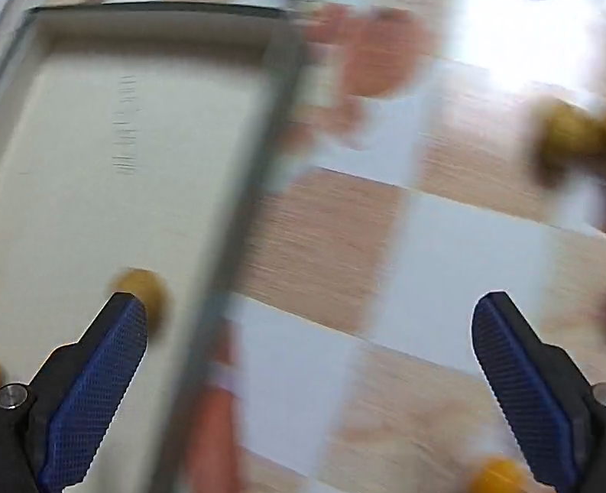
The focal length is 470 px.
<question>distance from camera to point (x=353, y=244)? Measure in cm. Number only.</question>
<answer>20.2</answer>
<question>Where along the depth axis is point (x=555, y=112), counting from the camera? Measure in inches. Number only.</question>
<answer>6.4</answer>
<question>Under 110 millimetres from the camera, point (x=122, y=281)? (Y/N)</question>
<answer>N</answer>
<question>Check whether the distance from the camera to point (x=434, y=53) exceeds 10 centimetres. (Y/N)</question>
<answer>Y</answer>
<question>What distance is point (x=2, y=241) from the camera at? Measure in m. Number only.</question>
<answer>0.263</answer>
